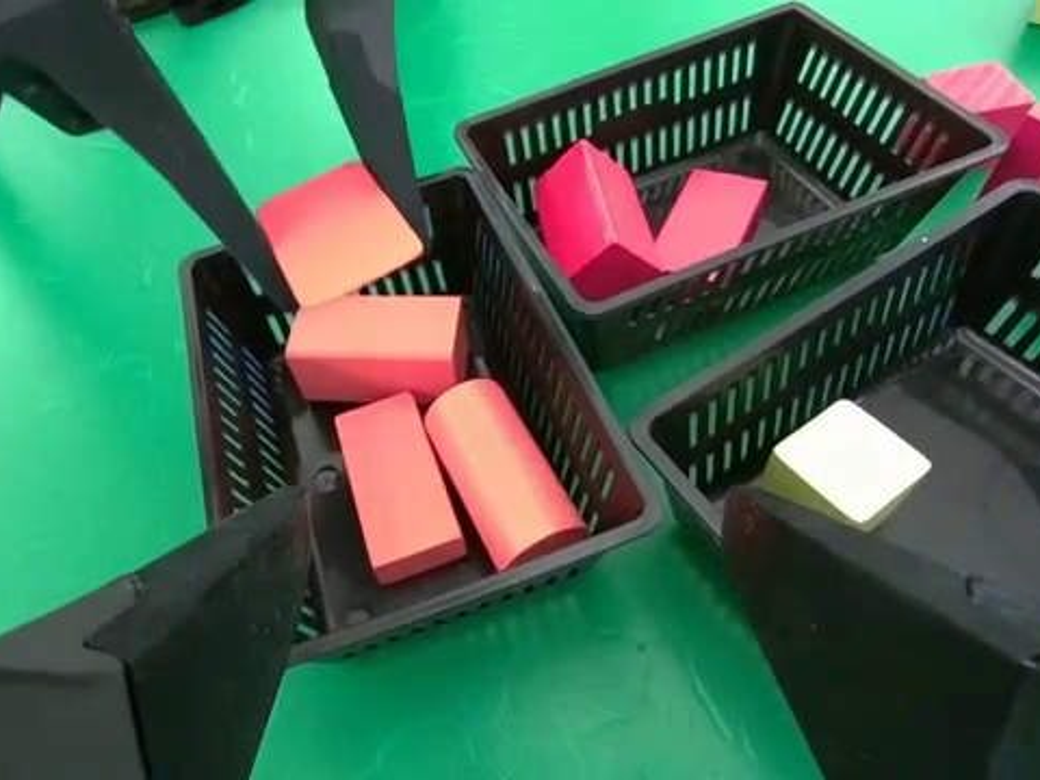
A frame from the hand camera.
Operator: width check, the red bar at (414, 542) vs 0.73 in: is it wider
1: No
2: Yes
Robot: 2
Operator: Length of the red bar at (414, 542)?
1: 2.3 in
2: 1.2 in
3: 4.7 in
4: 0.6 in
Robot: 1
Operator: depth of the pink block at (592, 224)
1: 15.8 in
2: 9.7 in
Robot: 2
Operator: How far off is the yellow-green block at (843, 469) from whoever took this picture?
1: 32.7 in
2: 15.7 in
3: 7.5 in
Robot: 3
